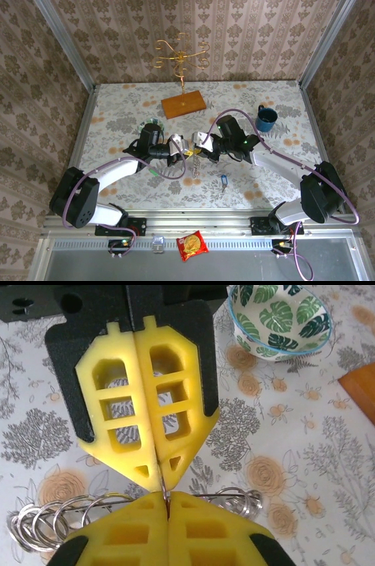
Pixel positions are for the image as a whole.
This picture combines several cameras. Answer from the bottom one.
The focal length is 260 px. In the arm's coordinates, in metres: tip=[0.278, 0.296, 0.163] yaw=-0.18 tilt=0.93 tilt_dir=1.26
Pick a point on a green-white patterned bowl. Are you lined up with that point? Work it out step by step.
Green-white patterned bowl: pixel (279, 307)
Going straight down, the gripper lands at: (137, 526)
Offset right in the image ≈ 0.174 m
Offset up in the image ≈ 0.258 m
Image right, in the arm's axes = (cos(yaw), sin(yaw)) = (cos(-0.18), sin(-0.18)) = (0.984, -0.179)
Image up, in the arm's axes = (-sin(yaw), cos(yaw)) = (0.179, 0.984)
Move = offset right × image right + offset up × image up = 0.174 × (0.984, -0.179) + 0.258 × (0.179, 0.984) = (0.217, 0.223) m
New position = tip + move = (0.278, 0.296) + (0.217, 0.223) = (0.495, 0.519) m
Length of the move = √(0.217² + 0.223²) = 0.311 m
Lined up (within 0.02 m)? 0.311 ≥ 0.02, so no
